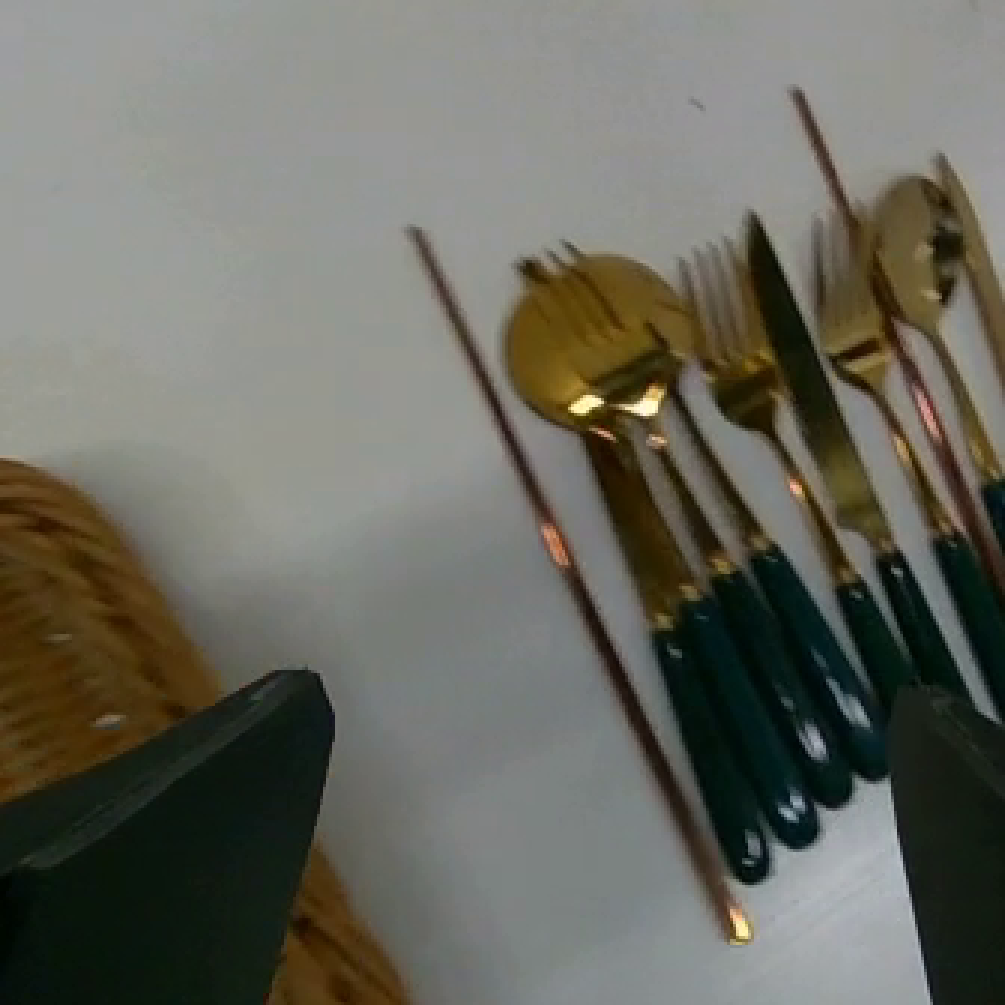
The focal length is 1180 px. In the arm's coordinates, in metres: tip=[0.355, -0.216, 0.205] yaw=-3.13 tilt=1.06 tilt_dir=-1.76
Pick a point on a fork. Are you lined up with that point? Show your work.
Fork: at (856, 330)
Going straight down, the gripper lands at: (401, 721)
Error right in the image ≈ 0.139 m
Error up in the image ≈ 0.127 m
Image right, in the arm's axes = (cos(yaw), sin(yaw)) = (cos(-3.13), sin(-3.13)) = (-1.000, -0.012)
Image up, in the arm's axes = (-sin(yaw), cos(yaw)) = (0.012, -1.000)
Move = error right × image right + error up × image up = 0.139 × (-1.000, -0.012) + 0.127 × (0.012, -1.000) = (-0.137, -0.129) m
Goal = tip + move = (0.355, -0.216) + (-0.137, -0.129) = (0.218, -0.345) m
Distance to move = √((-0.137)² + (-0.129)²) = 0.188 m
Lined up (within 0.02 m)? 0.188 ≥ 0.02, so no
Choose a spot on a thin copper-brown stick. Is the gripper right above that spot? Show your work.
Thin copper-brown stick: at (737, 922)
Going straight down, the gripper lands at: (401, 721)
Error right in the image ≈ 0.102 m
Error up in the image ≈ -0.058 m
Image right, in the arm's axes = (cos(yaw), sin(yaw)) = (cos(-3.13), sin(-3.13)) = (-1.000, -0.012)
Image up, in the arm's axes = (-sin(yaw), cos(yaw)) = (0.012, -1.000)
Move = error right × image right + error up × image up = 0.102 × (-1.000, -0.012) + (-0.058) × (0.012, -1.000) = (-0.103, 0.057) m
Goal = tip + move = (0.355, -0.216) + (-0.103, 0.057) = (0.252, -0.159) m
Distance to move = √((-0.103)² + 0.057²) = 0.118 m
Lined up (within 0.02 m)? 0.118 ≥ 0.02, so no
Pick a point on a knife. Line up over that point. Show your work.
Knife: at (830, 441)
Going straight down, the gripper lands at: (401, 721)
Error right in the image ≈ 0.131 m
Error up in the image ≈ 0.090 m
Image right, in the arm's axes = (cos(yaw), sin(yaw)) = (cos(-3.13), sin(-3.13)) = (-1.000, -0.012)
Image up, in the arm's axes = (-sin(yaw), cos(yaw)) = (0.012, -1.000)
Move = error right × image right + error up × image up = 0.131 × (-1.000, -0.012) + 0.090 × (0.012, -1.000) = (-0.130, -0.092) m
Goal = tip + move = (0.355, -0.216) + (-0.130, -0.092) = (0.225, -0.308) m
Distance to move = √((-0.130)² + (-0.092)²) = 0.159 m
Lined up to begin with (within 0.02 m)? 0.159 ≥ 0.02, so no
